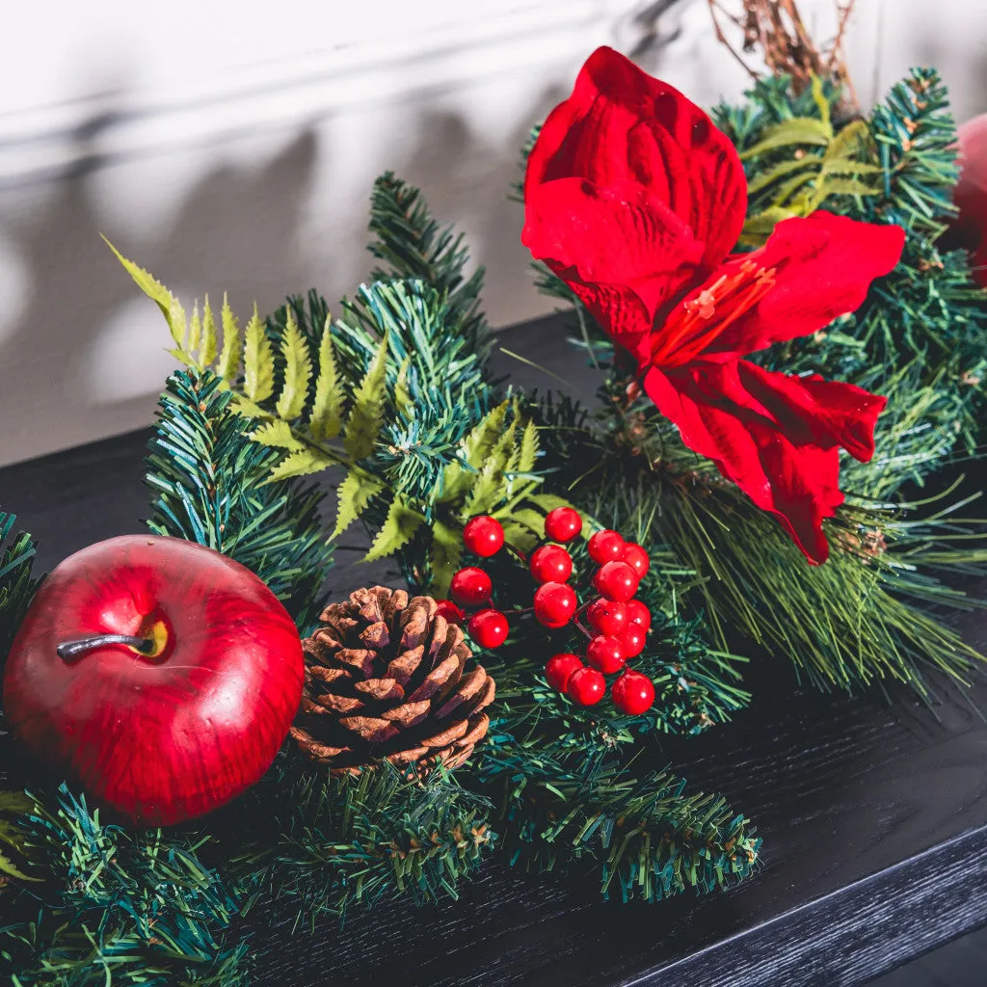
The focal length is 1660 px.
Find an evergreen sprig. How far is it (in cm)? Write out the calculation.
Position in the image: (614, 823)
Edges: (478, 778), (754, 866)
Size in pixels = sqrt((754 - 478)^2 + (866 - 778)^2) = 290 px
Physical size ≈ 7.6 cm
Distance from the camera = focal length * physical size / size in pixels = 1660 * 7.6 / 290 = 43.5 cm
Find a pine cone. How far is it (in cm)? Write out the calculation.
Position in the image: (389, 685)
Edges: (305, 665), (489, 716)
Size in pixels = sqrt((489 - 305)^2 + (716 - 665)^2) = 191 px
Physical size ≈ 4.9 cm
Distance from the camera = focal length * physical size / size in pixels = 1660 * 4.9 / 191 = 42.6 cm
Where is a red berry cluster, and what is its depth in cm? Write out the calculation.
Position in the image: (565, 608)
Edges: (466, 527), (653, 687)
Size in pixels = sqrt((653 - 466)^2 + (687 - 527)^2) = 246 px
Physical size ≈ 6.8 cm
Distance from the camera = focal length * physical size / size in pixels = 1660 * 6.8 / 246 = 45.9 cm
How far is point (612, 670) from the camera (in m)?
0.46
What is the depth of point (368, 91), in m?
0.62
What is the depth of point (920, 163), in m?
0.55
